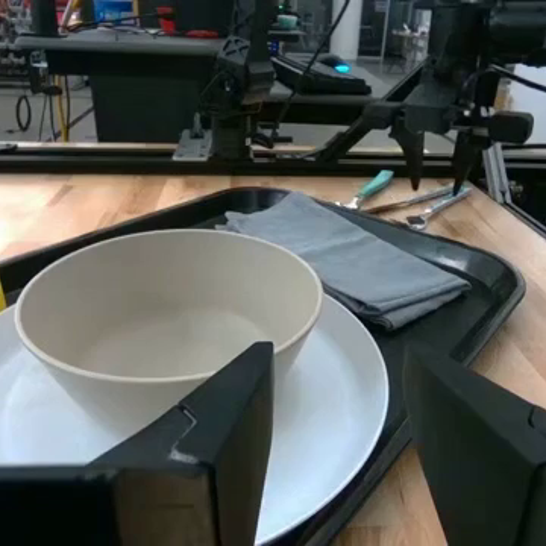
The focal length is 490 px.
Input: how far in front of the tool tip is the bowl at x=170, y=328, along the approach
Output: 221 mm
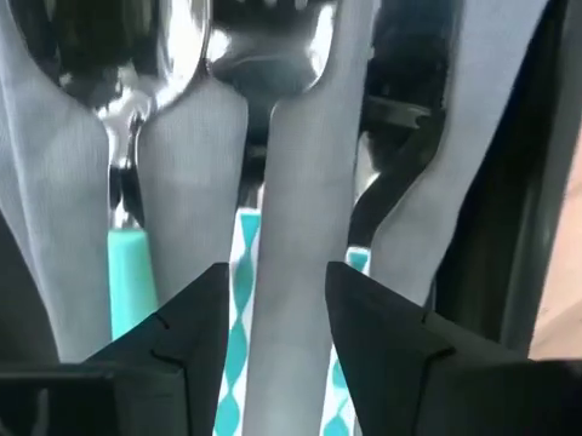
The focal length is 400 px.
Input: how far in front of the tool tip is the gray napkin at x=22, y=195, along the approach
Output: 5 mm
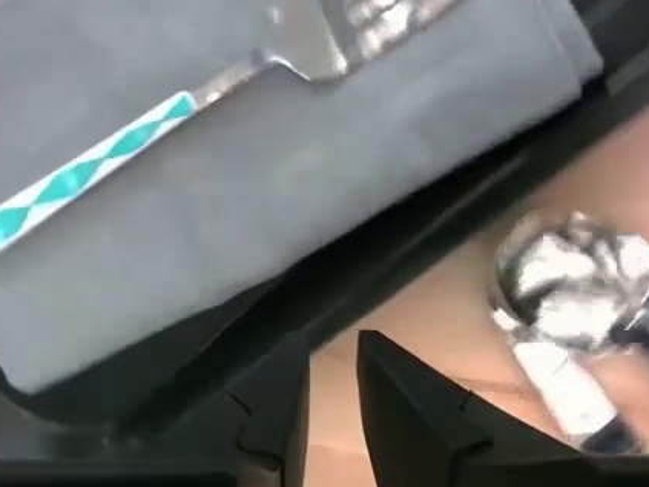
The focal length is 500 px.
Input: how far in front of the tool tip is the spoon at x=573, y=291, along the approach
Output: 46 mm
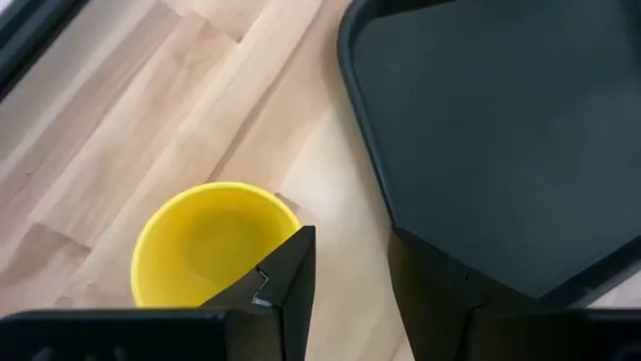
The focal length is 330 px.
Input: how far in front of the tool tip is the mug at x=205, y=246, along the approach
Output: 116 mm
